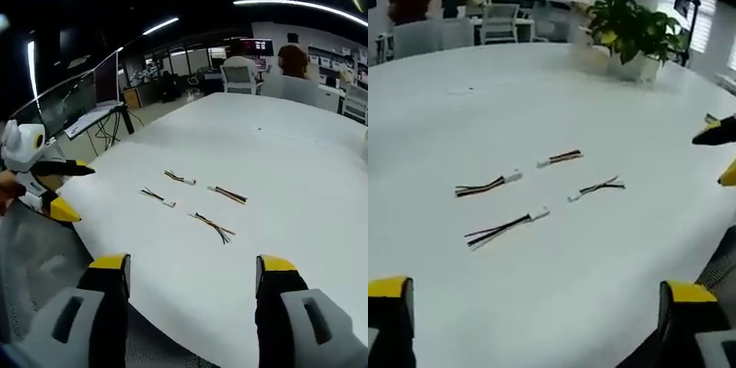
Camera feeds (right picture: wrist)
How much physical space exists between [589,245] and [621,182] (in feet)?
0.41

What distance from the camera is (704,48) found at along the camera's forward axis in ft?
10.85

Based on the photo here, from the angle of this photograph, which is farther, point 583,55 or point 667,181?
point 583,55

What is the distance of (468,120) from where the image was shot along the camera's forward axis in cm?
40.9

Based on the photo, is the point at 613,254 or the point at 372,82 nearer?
the point at 613,254

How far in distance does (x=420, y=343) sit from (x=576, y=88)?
0.65 metres

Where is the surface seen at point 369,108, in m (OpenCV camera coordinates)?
(-0.447, -0.182, 0.420)

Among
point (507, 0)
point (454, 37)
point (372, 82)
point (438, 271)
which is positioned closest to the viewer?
point (438, 271)

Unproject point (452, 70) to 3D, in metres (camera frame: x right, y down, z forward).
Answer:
(-0.320, -0.363, 0.638)

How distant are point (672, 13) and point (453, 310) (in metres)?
5.62

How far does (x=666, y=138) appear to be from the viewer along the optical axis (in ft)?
1.54

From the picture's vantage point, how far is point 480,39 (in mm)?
2808

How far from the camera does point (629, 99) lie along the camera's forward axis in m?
0.61

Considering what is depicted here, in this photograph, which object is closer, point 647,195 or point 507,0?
point 647,195

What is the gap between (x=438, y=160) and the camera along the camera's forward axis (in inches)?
12.54

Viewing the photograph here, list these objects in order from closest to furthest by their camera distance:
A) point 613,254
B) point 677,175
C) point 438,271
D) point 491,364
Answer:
1. point 491,364
2. point 438,271
3. point 613,254
4. point 677,175

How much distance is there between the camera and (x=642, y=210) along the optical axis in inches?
11.83

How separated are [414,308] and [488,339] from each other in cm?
7.5

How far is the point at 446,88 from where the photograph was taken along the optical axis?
52.1 cm

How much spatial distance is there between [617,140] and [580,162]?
117 mm

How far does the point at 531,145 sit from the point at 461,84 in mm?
342

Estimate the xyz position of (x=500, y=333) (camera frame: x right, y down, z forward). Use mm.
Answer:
(-43, 130, 169)

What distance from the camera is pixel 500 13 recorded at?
263.4 cm
